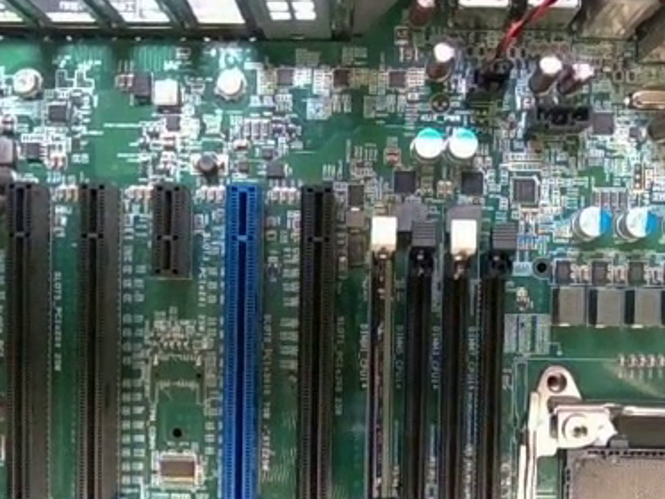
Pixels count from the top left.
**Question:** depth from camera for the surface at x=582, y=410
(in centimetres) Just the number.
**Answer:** 18.9

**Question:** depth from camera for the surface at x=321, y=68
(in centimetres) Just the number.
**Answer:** 20.5

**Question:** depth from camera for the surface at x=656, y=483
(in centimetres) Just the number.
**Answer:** 18.9

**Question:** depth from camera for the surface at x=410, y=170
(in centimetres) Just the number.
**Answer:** 20.1

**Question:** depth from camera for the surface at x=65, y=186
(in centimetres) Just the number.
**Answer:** 20.4

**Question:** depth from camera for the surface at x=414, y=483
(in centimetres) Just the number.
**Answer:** 19.1

